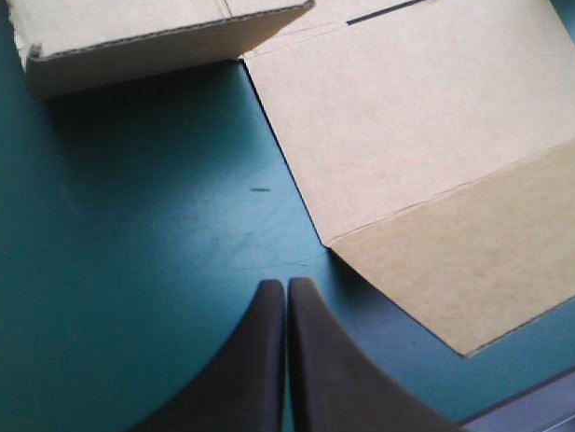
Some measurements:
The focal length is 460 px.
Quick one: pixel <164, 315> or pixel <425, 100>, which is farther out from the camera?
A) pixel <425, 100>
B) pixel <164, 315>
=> A) pixel <425, 100>
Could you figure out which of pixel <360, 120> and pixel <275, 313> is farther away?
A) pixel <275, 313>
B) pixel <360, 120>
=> B) pixel <360, 120>
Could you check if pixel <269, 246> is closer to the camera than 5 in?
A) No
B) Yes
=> A) No
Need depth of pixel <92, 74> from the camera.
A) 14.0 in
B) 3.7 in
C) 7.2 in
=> C) 7.2 in
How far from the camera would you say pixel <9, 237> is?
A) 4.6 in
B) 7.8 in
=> B) 7.8 in
